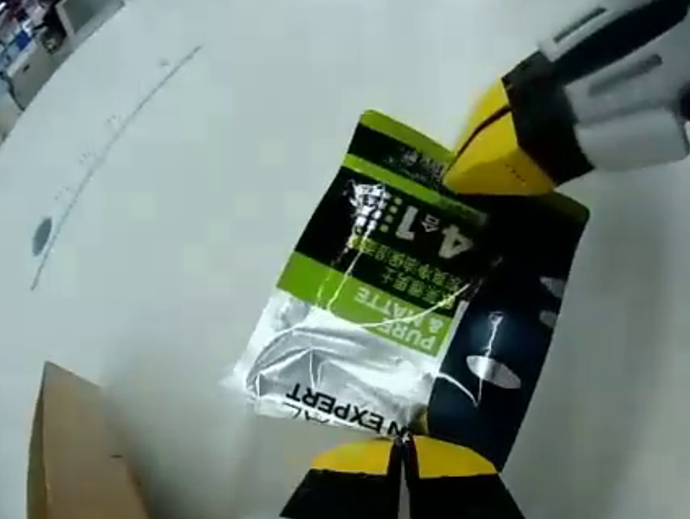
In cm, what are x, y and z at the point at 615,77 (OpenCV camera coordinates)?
(7.5, -5.6, 6.6)

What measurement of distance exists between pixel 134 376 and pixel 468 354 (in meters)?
0.175

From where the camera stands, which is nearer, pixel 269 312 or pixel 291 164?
pixel 269 312

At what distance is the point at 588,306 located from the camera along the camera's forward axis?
0.130 meters

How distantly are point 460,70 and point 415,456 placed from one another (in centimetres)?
22.7

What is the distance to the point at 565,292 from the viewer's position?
13.4 cm

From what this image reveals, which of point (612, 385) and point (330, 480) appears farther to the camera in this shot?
point (612, 385)

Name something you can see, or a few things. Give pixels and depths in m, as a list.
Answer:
- white bench [227, 98]: 0.230 m

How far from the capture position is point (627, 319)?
0.402 ft

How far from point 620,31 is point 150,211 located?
0.256 m

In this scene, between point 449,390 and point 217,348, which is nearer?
point 449,390

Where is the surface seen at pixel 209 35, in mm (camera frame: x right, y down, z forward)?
(-156, -238, 292)

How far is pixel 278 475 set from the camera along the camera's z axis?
128 millimetres

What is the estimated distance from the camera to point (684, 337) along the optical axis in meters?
0.110

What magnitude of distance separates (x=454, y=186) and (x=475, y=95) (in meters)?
0.097

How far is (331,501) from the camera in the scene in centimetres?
6.4

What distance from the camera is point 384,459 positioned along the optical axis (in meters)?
0.085

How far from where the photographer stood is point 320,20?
258 mm
